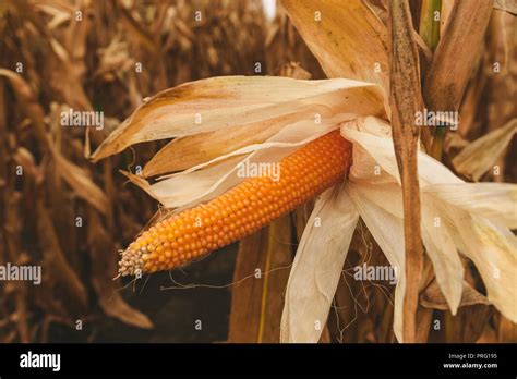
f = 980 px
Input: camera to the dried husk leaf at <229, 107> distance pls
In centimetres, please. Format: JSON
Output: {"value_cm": 69.0}
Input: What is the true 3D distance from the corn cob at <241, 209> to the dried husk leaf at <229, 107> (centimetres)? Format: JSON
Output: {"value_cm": 8.8}
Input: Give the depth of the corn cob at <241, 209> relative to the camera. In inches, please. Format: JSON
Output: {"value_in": 25.1}
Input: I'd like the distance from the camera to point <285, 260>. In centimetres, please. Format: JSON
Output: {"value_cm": 75.5}
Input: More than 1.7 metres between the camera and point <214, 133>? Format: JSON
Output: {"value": false}
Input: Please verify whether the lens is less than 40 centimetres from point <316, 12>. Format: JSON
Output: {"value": false}
